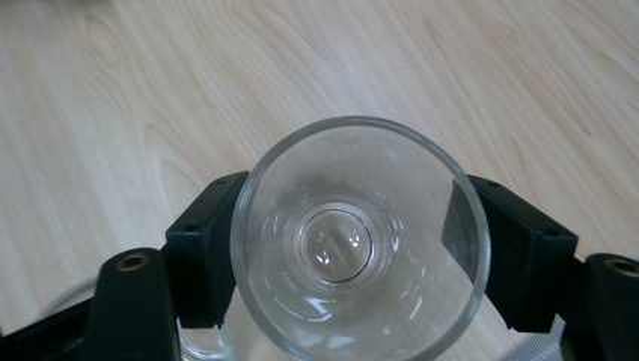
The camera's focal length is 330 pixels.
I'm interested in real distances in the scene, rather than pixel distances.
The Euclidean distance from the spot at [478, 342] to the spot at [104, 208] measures 253 millimetres.
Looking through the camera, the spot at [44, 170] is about 210 millimetres away.
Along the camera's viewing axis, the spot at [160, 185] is 214 millimetres out.
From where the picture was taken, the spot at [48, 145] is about 214 millimetres away.
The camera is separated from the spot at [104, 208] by 208 millimetres.
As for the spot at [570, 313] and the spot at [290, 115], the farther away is the spot at [290, 115].
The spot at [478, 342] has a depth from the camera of 207 millimetres.
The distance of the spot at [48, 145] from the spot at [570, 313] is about 278 millimetres.
